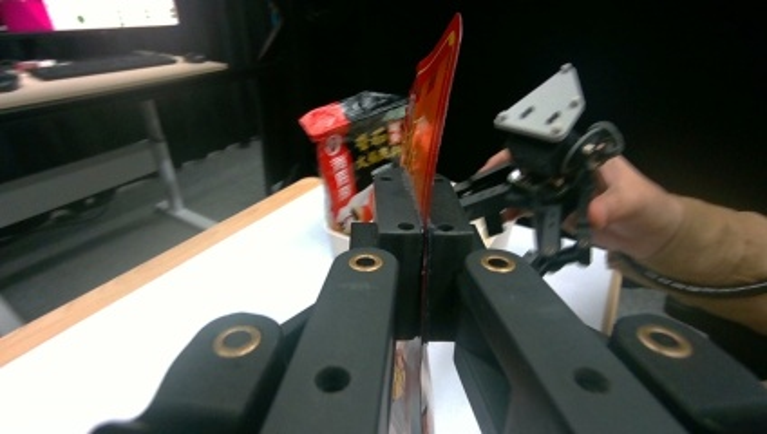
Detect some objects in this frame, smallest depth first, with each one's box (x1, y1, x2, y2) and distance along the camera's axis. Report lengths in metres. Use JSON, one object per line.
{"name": "desk", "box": [0, 179, 619, 434], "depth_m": 0.406}
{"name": "white bowl", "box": [324, 219, 514, 257], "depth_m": 0.523}
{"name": "black keyboard", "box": [29, 54, 177, 80], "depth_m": 1.452}
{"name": "desk", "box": [0, 60, 226, 230], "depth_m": 1.477}

